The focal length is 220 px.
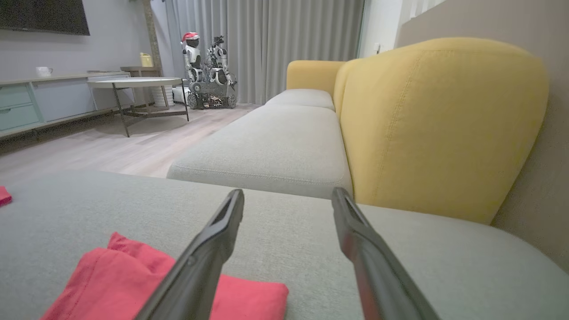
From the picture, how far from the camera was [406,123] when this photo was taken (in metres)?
0.43

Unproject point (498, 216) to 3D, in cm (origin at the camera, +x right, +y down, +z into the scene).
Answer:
(49.4, 8.9, 49.0)

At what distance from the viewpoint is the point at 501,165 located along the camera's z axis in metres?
0.42

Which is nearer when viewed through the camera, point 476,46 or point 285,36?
point 476,46

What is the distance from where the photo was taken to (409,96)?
42.0 centimetres

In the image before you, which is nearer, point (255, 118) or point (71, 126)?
point (255, 118)

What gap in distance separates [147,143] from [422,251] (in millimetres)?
2015

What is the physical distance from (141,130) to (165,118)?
0.46 meters

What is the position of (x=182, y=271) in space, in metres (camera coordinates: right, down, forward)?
(-0.031, 0.028, 0.066)

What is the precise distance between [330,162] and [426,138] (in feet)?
0.91

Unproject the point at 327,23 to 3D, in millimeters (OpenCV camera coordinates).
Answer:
(603, -2194, 3069)

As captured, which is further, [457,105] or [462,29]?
[462,29]

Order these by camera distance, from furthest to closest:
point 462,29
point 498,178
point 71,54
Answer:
point 71,54 → point 462,29 → point 498,178

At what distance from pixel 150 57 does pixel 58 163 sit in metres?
1.95

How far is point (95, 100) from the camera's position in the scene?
6.895ft

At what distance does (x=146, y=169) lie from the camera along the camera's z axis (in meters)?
1.35

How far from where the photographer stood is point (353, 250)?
81 mm

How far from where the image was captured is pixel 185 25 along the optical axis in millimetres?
3382

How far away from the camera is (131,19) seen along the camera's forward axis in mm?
2710

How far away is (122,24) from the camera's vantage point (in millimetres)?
2612

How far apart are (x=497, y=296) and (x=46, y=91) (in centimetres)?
274.8

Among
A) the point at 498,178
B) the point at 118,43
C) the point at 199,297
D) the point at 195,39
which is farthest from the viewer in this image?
the point at 195,39

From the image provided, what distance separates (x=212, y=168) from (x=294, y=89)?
2.31 meters
